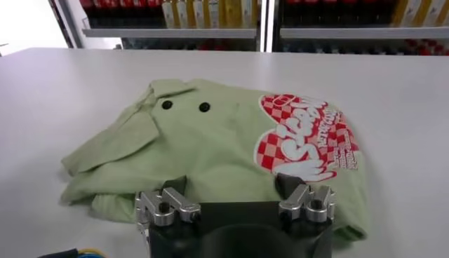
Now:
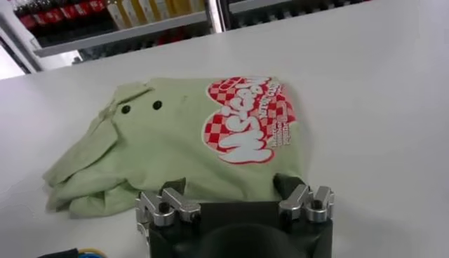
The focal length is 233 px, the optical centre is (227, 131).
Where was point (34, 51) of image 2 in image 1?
[83, 30]
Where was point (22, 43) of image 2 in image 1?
[73, 19]
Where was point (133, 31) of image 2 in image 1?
[179, 32]
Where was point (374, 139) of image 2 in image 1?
out of view
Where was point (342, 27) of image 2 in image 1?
[412, 78]
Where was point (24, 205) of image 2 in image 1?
[34, 186]
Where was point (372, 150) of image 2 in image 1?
out of view
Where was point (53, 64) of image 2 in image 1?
[96, 45]
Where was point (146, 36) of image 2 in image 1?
[189, 40]
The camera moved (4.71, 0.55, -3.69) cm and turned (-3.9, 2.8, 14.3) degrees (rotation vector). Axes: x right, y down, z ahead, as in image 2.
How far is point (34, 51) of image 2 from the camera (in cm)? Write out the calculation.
Same point in image 1: (83, 30)
Lens distortion: small
Without the rotation = (83, 30) rotated by (3.9, -2.8, -14.3) degrees = (38, 50)
Parallax in x = 38 − 34 = 4 px, too small to triangulate
Estimated depth ≈ 114.3 cm
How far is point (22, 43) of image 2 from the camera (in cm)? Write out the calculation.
Same point in image 1: (73, 19)
Lens distortion: small
Without the rotation = (73, 19) rotated by (3.9, -2.8, -14.3) degrees = (24, 41)
Parallax in x = 24 − 22 = 2 px, too small to triangulate
Estimated depth ≈ 173.2 cm
